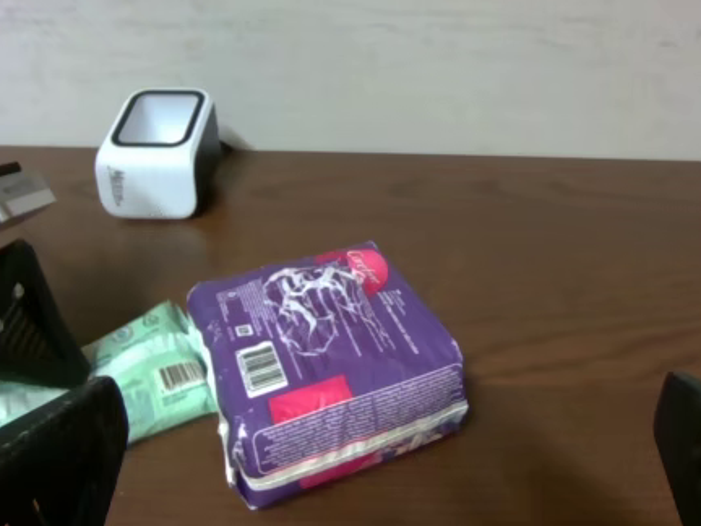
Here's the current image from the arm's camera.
**Question:** How far is the purple pack at column 339, row 359 displaced sideways from the gripper fingers (mm)?
**Answer:** 21 mm left

**Question:** How should I move, left or right, to get my gripper in line with the green packet at column 151, row 354?
**Answer:** left

**Question:** What distance along the pointing axis separates the jaws from the green packet at column 151, row 354 (mm)?
**Answer:** 158 mm

